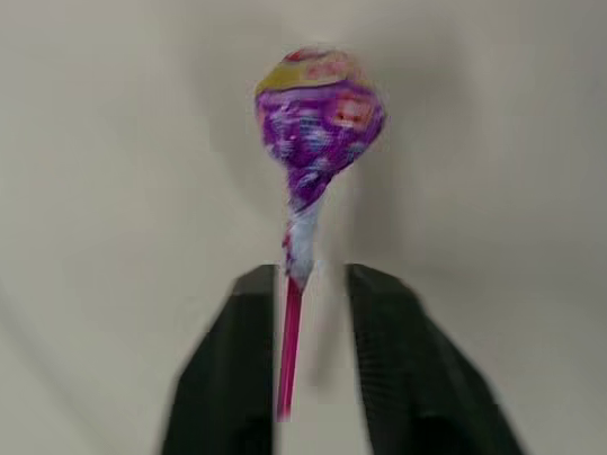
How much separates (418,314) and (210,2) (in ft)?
0.244

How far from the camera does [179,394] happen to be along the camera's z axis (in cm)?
6.5

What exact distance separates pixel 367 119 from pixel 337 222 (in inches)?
1.07

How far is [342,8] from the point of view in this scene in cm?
9.0

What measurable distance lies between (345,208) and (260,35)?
0.134 ft

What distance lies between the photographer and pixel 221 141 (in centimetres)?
9.9

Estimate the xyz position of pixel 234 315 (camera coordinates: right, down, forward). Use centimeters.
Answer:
(-1.2, 1.5, 7.4)

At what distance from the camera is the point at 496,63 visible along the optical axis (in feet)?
0.288

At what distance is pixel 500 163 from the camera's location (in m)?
0.092

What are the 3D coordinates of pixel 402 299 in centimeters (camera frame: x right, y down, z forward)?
(1.8, 1.3, 8.1)

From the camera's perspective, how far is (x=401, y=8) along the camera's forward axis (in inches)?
3.45

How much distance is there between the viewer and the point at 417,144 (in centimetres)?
9.5

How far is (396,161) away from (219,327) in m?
0.051

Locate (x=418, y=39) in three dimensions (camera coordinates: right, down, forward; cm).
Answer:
(2.2, -3.7, 8.9)

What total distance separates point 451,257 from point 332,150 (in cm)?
3.8

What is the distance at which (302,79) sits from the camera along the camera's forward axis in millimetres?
81

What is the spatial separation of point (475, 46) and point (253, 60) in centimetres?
4.4

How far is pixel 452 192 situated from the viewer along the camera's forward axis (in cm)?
9.6
